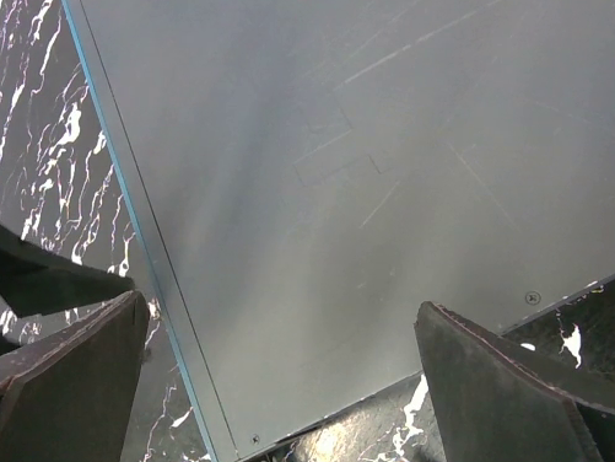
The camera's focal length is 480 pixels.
How far does point (20, 387) sit from point (95, 322), in cm? Roughly is fine.
Answer:
4 cm
How far does point (578, 132) sit from point (436, 102), in cm? Roughly is fine.
Answer:
6 cm
How far does point (573, 296) sit from point (533, 216), in cm? Roughly is fine.
Answer:
4 cm
Looking at this photo, what's the depth of point (573, 296), in cm? Roughly is fine.
Answer:
19 cm
